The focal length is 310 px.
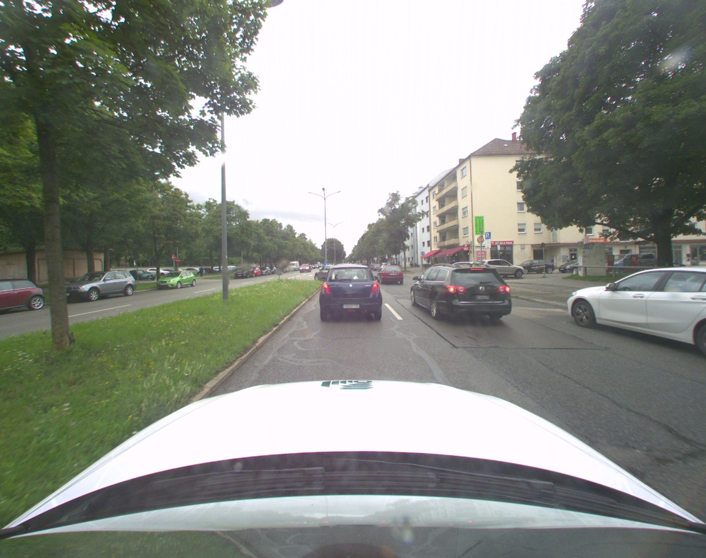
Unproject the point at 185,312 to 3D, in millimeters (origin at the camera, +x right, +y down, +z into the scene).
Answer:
(-4732, 923, 8645)

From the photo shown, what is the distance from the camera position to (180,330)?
607 centimetres

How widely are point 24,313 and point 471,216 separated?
4177cm

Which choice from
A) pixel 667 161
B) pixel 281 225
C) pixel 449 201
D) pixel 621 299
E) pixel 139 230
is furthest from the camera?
pixel 281 225

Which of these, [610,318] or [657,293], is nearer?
[657,293]

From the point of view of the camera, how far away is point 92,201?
18.9m

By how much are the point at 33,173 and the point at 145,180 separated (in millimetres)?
1718

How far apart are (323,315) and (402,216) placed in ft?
128

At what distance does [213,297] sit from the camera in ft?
39.9

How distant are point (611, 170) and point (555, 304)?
6843 millimetres

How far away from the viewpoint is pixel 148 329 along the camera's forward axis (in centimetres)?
602

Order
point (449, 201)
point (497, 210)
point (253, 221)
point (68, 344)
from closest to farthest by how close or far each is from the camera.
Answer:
point (68, 344) < point (497, 210) < point (253, 221) < point (449, 201)

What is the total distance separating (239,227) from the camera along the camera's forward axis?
42352mm

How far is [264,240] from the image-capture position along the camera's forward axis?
2122 inches

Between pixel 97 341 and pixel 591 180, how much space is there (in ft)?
58.1

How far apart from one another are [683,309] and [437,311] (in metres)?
4.24

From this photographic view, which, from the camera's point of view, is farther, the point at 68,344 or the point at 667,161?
the point at 667,161

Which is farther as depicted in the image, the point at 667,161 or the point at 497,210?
the point at 497,210

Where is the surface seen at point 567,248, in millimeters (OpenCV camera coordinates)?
(26243, -3786, 38960)

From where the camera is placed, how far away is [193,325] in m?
6.46

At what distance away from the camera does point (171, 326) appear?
20.8 ft

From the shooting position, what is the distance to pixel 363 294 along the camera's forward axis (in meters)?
8.02

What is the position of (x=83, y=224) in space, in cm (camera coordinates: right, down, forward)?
(-2065, -412, 2288)
